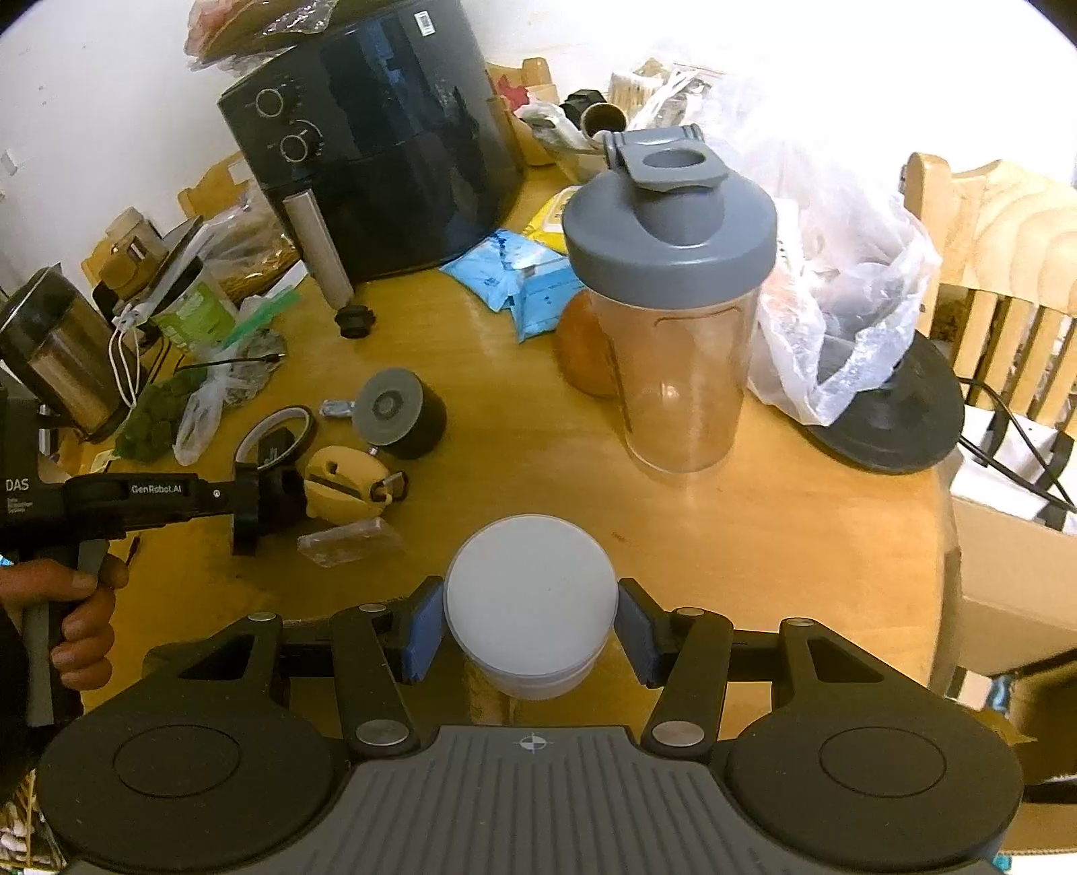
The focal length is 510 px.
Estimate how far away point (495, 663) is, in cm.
11.5
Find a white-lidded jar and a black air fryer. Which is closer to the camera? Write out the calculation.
White-lidded jar: pixel (529, 587), depth: about 12.5 cm
Black air fryer: pixel (375, 134), depth: about 36.5 cm
Comparison: 12.5 < 36.5
Closer to the camera: white-lidded jar
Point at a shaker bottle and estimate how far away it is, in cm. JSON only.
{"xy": [671, 238], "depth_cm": 15.7}
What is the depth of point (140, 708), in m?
0.05
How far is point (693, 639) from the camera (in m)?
0.08
